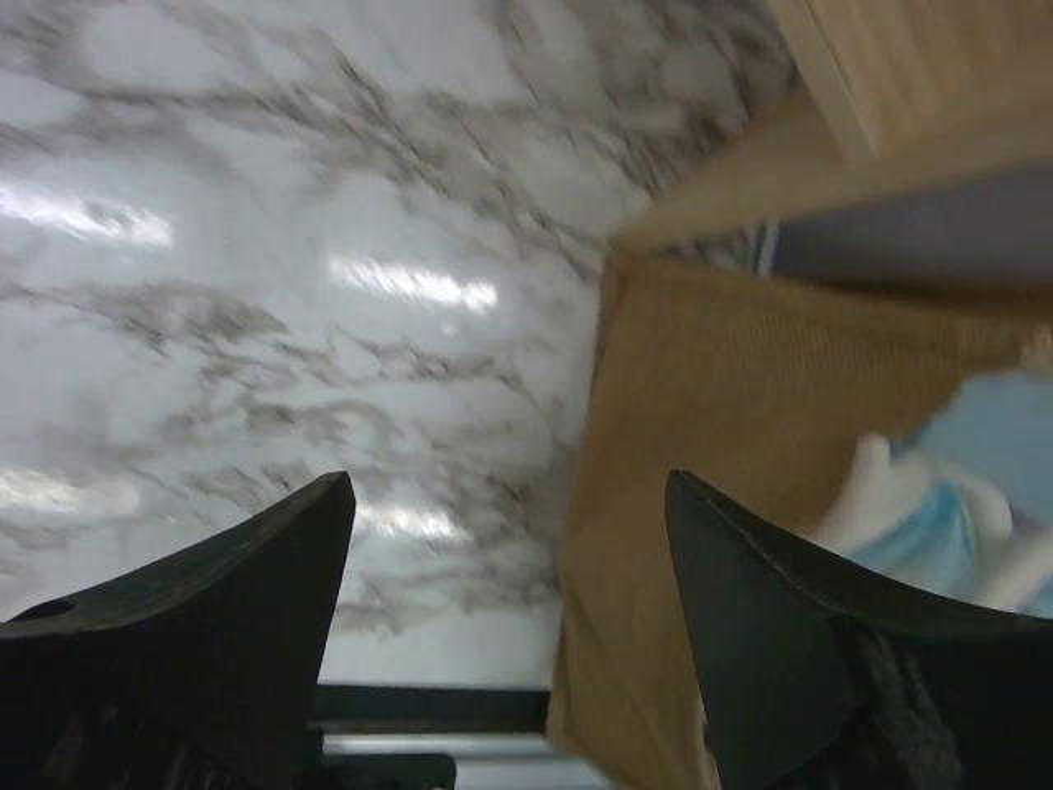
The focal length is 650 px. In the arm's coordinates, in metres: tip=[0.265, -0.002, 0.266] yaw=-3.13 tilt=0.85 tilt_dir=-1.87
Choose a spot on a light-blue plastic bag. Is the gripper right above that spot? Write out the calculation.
Light-blue plastic bag: at (1004, 443)
Where the gripper would land: (380, 402)
Offset right in the image ≈ 0.161 m
Offset up in the image ≈ 0.000 m
Image right, in the arm's axes = (cos(yaw), sin(yaw)) = (cos(-3.13), sin(-3.13)) = (-1.000, -0.012)
Image up, in the arm's axes = (-sin(yaw), cos(yaw)) = (0.012, -1.000)
Move = offset right * image right + offset up * image up = 0.161 * (-1.000, -0.012) + 0.000 * (0.012, -1.000) = (-0.161, -0.002) m
Goal = tip + move = (0.265, -0.002) + (-0.161, -0.002) = (0.104, -0.004) m
Distance to move = sqrt((-0.161)^2 + (-0.002)^2) = 0.161 m
Lined up (within 0.02 m)? 0.161 >= 0.02, so no
